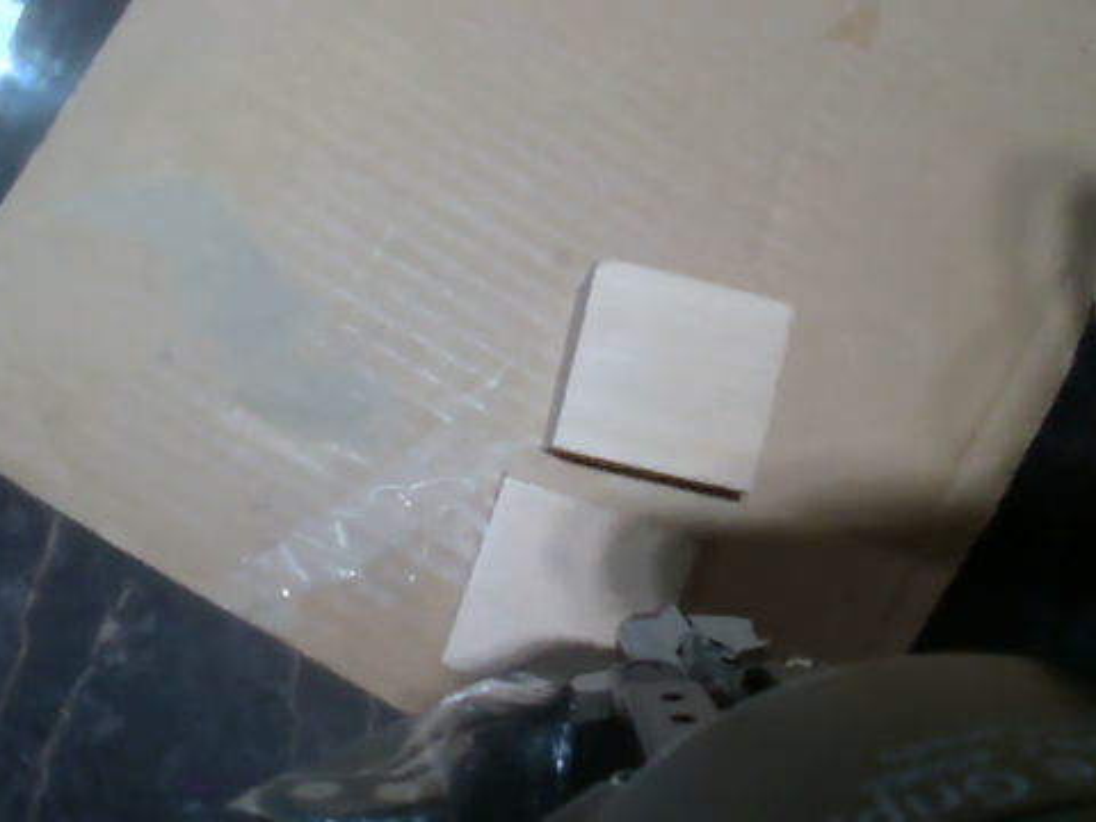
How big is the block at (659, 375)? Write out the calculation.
True size: about 5.1 cm
Opposite edges: (566, 352), (770, 403)
Size in the image = sqrt((770 - 566)^2 + (403 - 352)^2) = 210 px
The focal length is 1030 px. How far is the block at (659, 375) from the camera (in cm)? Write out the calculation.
Depth = focal length * true size / size in the image = 1030 * 5.1 / 210 = 25.0 cm
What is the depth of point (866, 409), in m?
0.301
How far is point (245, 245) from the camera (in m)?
0.302
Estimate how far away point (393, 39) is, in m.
0.304
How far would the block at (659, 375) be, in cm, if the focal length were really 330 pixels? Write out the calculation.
Depth = focal length * true size / size in the image = 330 * 5.1 / 210 = 8.0 cm
